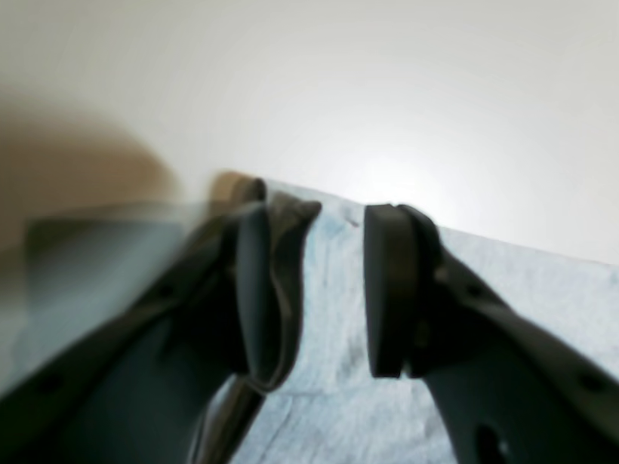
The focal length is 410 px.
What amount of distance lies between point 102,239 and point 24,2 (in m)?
0.066

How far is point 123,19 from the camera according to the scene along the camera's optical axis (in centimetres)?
12.1

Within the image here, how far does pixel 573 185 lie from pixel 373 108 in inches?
6.01

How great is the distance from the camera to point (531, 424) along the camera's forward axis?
6.1cm

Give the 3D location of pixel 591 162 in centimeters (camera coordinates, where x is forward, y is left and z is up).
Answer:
(24.3, -17.1, 4.2)

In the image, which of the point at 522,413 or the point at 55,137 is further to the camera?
the point at 55,137

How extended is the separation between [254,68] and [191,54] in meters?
0.021

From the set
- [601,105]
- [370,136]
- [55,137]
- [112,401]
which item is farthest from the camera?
[601,105]

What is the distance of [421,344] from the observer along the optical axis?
3.46 inches

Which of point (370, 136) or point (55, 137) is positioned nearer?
point (55, 137)

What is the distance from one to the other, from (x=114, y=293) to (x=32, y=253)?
2.6 centimetres

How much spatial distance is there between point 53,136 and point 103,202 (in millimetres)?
23

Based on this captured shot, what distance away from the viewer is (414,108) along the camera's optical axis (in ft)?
0.572

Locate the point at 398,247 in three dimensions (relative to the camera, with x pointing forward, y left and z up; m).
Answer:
(0.088, -0.019, -0.003)

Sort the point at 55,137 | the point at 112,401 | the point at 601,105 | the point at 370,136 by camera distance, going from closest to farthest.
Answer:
the point at 112,401 < the point at 55,137 < the point at 370,136 < the point at 601,105

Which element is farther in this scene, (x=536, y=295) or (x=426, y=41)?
(x=536, y=295)

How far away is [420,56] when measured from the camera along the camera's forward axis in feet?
0.558

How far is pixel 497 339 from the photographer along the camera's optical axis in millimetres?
68

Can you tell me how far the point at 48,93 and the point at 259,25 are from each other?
67 mm

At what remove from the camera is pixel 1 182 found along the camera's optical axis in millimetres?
117

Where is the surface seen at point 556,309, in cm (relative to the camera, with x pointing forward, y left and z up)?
(25.5, -15.9, -5.0)

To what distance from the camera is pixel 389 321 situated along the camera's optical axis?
0.085 m

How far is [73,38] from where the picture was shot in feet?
0.383
